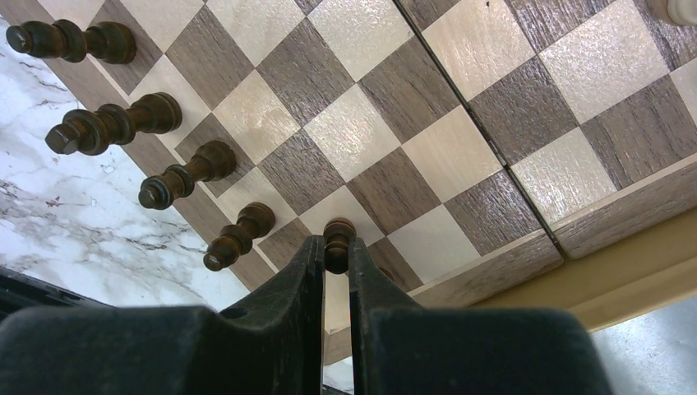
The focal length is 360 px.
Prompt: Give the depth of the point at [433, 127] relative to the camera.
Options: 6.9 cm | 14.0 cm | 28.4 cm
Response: 14.0 cm

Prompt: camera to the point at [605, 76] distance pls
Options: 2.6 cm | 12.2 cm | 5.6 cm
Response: 12.2 cm

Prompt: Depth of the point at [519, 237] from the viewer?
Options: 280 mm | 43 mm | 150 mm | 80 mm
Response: 150 mm

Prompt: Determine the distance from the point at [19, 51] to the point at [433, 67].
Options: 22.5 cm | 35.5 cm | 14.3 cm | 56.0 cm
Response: 14.3 cm

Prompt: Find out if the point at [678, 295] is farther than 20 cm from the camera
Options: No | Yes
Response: No

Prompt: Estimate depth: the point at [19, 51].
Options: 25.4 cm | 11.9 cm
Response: 11.9 cm

